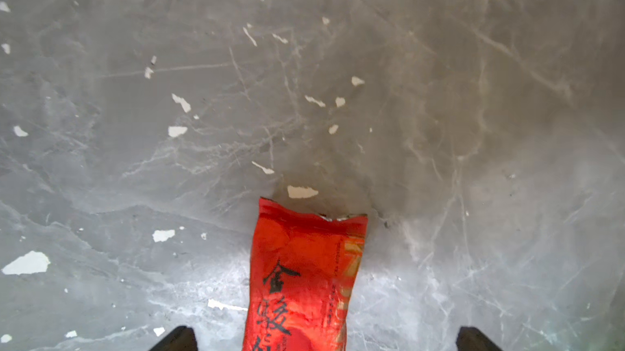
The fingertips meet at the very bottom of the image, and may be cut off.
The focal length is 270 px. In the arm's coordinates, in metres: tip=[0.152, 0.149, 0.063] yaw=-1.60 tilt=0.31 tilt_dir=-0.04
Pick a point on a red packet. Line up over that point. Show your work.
Red packet: pixel (306, 252)
Spot straight below the gripper: (322, 285)
Gap right in the image ≈ -0.008 m
Gap up in the image ≈ 0.014 m
Image right, in the arm's axes = (cos(yaw), sin(yaw)) = (cos(-1.60), sin(-1.60)) = (-0.029, -1.000)
Image up, in the arm's axes = (-sin(yaw), cos(yaw)) = (1.000, -0.029)
Move = gap right × image right + gap up × image up = -0.008 × (-0.029, -1.000) + 0.014 × (1.000, -0.029) = (0.014, 0.008) m
Goal = tip + move = (0.152, 0.149) + (0.014, 0.008) = (0.166, 0.157) m
Distance to move = √(0.014² + 0.008²) = 0.016 m
Already lined up (within 0.02 m)? 0.016 < 0.02, so yes
